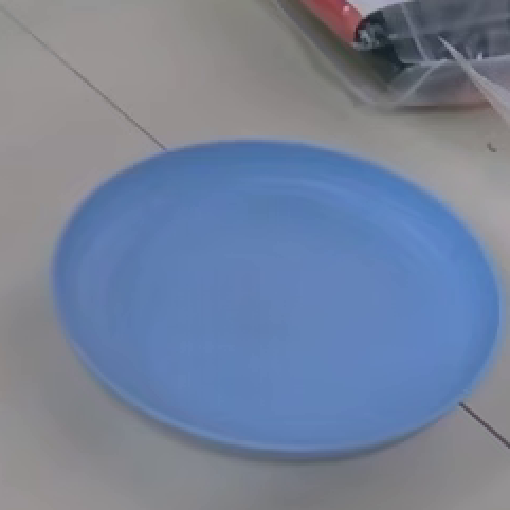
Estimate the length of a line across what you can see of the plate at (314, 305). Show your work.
Physical size ≈ 19.0 cm
Opposite edges: (55, 254), (495, 342)
Apparent size = √((495 - 55)² + (342 - 254)²) = 449 px
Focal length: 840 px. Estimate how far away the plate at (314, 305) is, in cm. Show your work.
Distance from the camera = focal length · physical size / apparent size = 840 · 19.0 / 449 = 35.5 cm
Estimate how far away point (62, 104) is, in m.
0.486
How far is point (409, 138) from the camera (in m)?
0.466
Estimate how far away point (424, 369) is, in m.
0.341
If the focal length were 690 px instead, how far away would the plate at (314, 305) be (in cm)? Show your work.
Distance from the camera = focal length · physical size / apparent size = 690 · 19.0 / 449 = 29.2 cm
